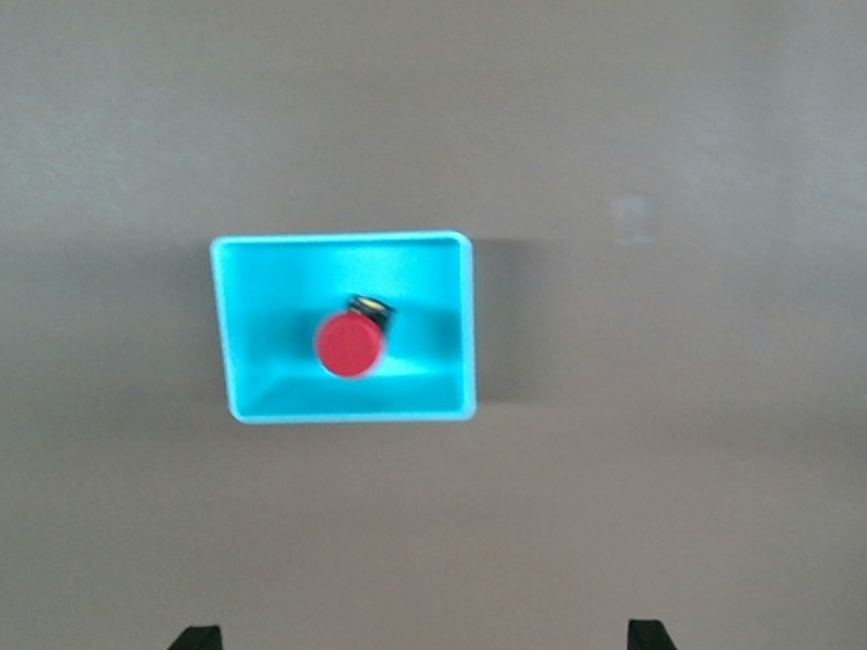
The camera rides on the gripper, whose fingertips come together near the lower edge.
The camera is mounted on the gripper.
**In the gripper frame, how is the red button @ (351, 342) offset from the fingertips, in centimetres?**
5.8cm left; 6.4cm up; 22.7cm forward

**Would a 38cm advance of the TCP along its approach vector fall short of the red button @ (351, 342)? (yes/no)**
No

